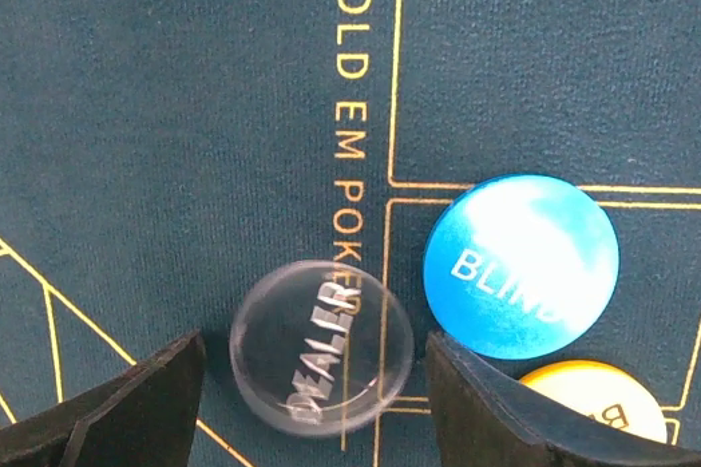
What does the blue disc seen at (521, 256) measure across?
~5.1 cm
